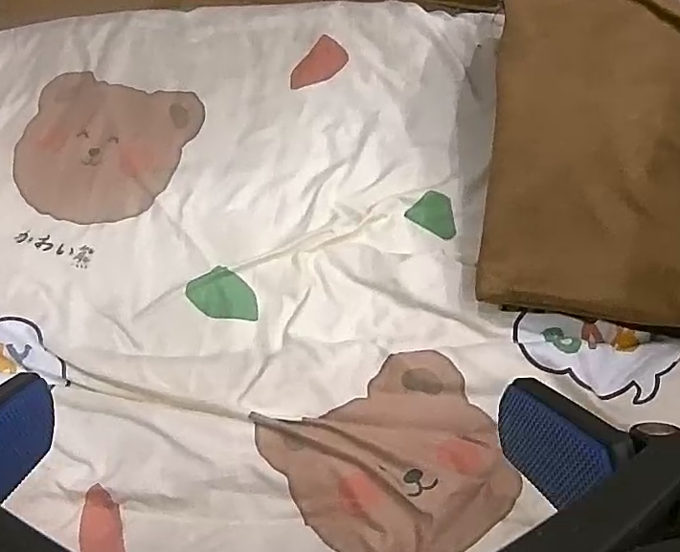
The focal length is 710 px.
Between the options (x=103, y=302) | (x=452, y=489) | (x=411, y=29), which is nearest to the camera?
(x=452, y=489)

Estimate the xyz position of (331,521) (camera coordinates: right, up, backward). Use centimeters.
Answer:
(-0.4, -20.2, -56.6)

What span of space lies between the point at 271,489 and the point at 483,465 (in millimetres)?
177

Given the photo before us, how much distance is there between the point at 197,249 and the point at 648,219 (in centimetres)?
42.9

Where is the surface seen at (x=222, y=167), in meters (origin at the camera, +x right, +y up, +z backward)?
(-0.122, 0.113, -0.739)

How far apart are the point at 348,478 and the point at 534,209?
0.278 metres

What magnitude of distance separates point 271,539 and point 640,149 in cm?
46.3

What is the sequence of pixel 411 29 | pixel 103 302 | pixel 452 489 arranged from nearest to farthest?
pixel 452 489
pixel 103 302
pixel 411 29

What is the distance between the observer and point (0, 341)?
66.9 cm

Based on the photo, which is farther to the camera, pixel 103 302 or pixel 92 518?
pixel 103 302

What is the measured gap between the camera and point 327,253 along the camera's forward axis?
0.684 m

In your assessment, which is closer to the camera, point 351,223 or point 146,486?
point 146,486

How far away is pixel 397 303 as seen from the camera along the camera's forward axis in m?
0.655

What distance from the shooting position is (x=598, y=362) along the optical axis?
0.604 m

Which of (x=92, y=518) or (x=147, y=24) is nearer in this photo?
(x=92, y=518)

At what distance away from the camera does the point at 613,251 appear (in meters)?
0.593

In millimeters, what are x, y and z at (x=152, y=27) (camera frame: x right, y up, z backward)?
(-236, 316, -852)

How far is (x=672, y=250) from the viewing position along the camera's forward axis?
590 mm

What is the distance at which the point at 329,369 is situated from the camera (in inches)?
24.74

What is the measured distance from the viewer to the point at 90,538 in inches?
22.39

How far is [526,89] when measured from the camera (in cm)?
61.5

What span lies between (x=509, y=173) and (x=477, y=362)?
166mm

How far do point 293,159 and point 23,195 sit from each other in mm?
308
